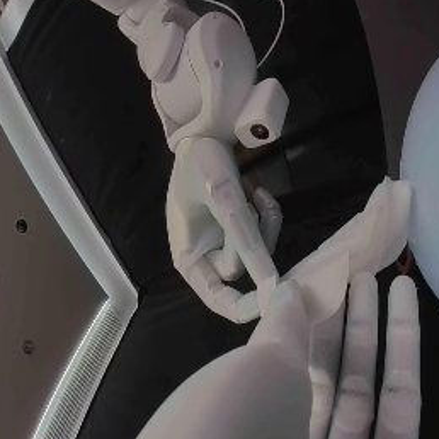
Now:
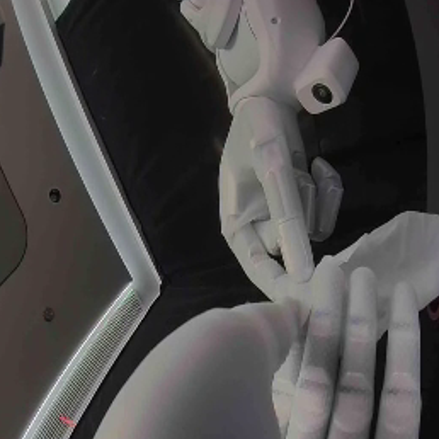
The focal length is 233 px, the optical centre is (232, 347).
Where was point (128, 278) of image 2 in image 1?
[104, 296]
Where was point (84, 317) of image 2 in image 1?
[64, 343]
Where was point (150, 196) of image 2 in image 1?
[117, 210]
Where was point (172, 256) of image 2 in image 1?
[145, 266]
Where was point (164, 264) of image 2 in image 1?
[138, 276]
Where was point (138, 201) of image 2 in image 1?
[106, 218]
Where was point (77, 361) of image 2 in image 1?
[63, 388]
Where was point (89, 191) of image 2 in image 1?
[56, 216]
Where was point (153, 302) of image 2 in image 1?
[132, 315]
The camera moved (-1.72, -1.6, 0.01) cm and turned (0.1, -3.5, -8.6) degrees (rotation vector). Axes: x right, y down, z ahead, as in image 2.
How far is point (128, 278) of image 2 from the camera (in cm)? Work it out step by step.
Same point in image 1: (104, 296)
Lens distortion: too large to triangulate
Estimated depth ≈ 143.4 cm
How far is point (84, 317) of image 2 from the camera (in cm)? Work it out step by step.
Same point in image 1: (64, 343)
Lens distortion: too large to triangulate
Estimated depth ≈ 119.0 cm
